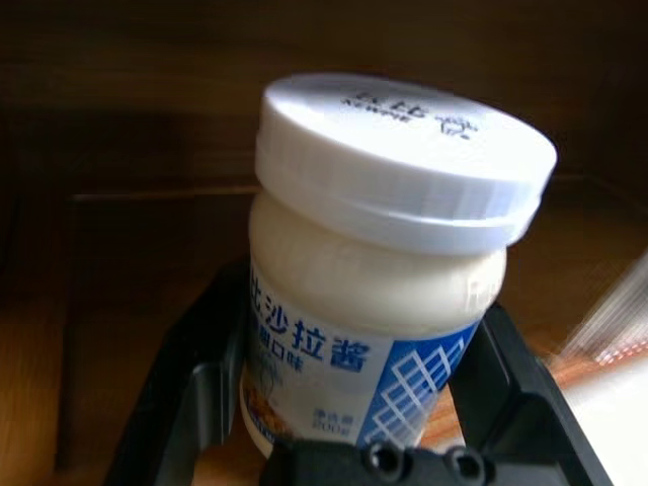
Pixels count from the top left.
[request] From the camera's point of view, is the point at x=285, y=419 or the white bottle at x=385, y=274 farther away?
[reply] the point at x=285, y=419
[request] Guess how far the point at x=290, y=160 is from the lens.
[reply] 5.9 centimeters
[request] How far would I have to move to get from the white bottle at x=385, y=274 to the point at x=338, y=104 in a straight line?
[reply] 2.9 centimeters
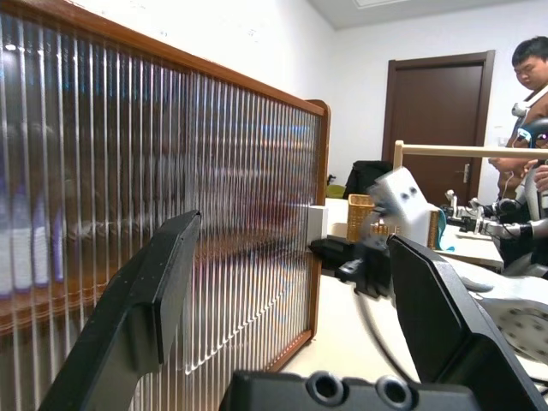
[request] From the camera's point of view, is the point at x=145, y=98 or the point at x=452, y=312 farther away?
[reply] the point at x=145, y=98
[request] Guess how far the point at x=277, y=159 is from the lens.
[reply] 33.2 centimeters
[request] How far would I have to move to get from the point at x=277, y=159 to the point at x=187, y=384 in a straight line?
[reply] 20.9 centimeters
